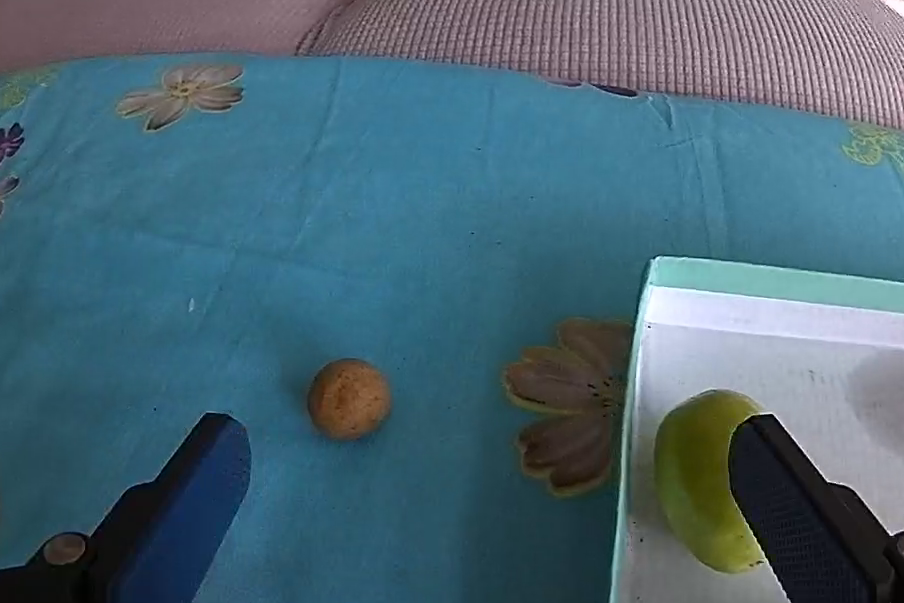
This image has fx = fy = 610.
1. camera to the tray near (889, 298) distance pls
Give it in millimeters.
193 millimeters.
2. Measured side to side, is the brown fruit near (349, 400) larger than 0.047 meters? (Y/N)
N.
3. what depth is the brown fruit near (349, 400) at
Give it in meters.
0.179 meters.
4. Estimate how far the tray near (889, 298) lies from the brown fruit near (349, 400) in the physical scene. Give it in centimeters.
19.4 centimeters.
